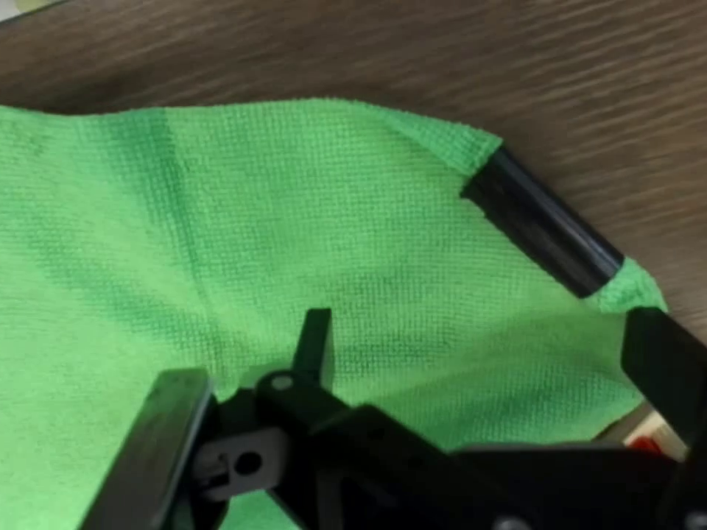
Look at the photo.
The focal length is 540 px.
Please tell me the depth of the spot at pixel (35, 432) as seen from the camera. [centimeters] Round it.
approximately 19 cm
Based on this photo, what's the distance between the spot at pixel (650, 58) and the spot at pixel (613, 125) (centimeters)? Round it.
approximately 2 cm
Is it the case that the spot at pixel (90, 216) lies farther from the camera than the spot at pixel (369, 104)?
yes
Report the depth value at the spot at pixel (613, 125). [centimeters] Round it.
approximately 14 cm
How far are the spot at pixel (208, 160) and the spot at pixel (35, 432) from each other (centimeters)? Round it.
approximately 12 cm
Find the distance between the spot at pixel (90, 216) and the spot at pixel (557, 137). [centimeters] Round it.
approximately 13 cm
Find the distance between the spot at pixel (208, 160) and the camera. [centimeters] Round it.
approximately 15 cm
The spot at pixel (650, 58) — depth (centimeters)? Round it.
approximately 13 cm
